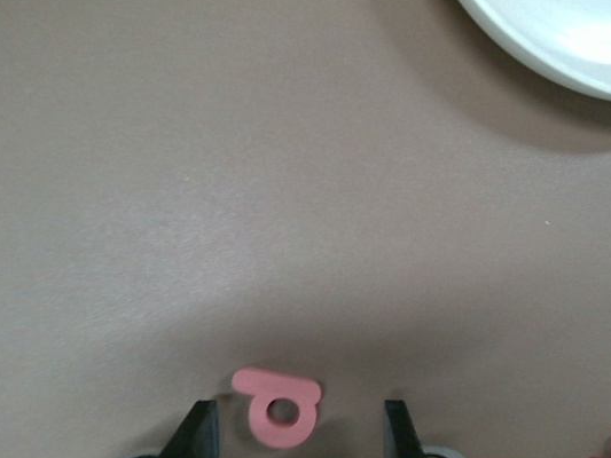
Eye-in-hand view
remaining TCP advance to the cream-white plate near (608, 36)? (Unit: centimeters) Leave out the unit. 4.8
What's the left-right separation from the fingertips to the cream-white plate? (Unit: centimeters) 13.6 to the right
